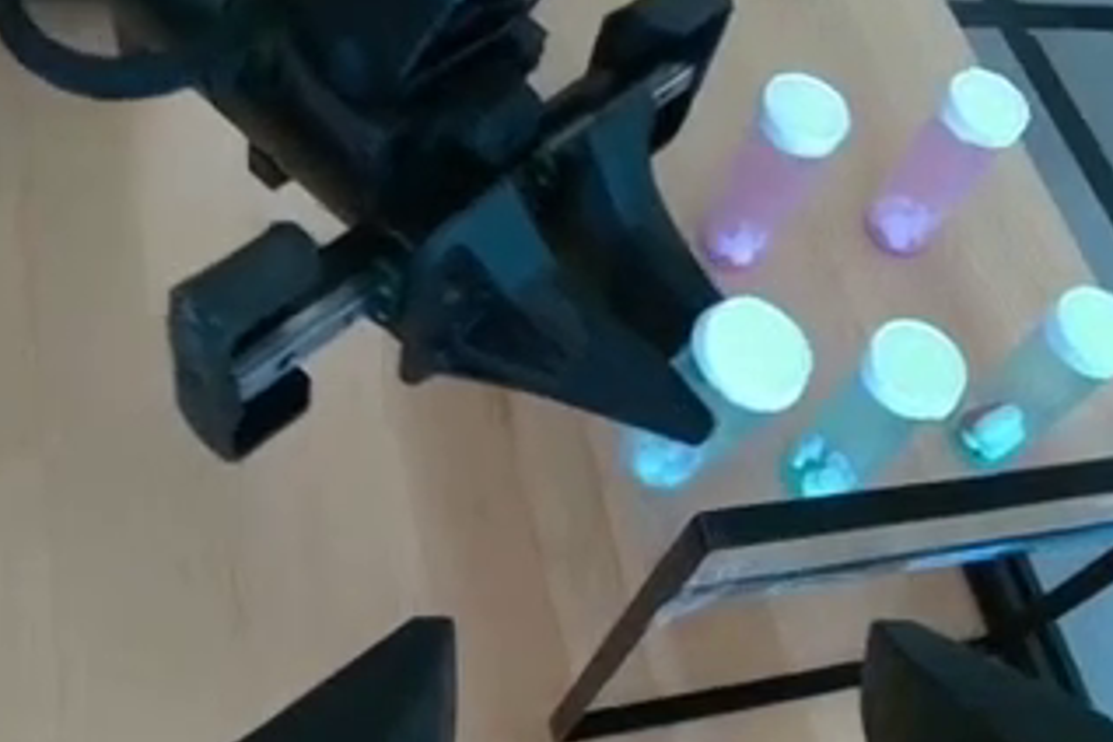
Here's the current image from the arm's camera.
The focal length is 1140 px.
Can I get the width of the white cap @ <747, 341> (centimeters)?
2.9

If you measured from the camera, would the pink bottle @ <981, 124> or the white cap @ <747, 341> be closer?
white cap

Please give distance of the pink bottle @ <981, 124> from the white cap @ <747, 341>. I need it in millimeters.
143

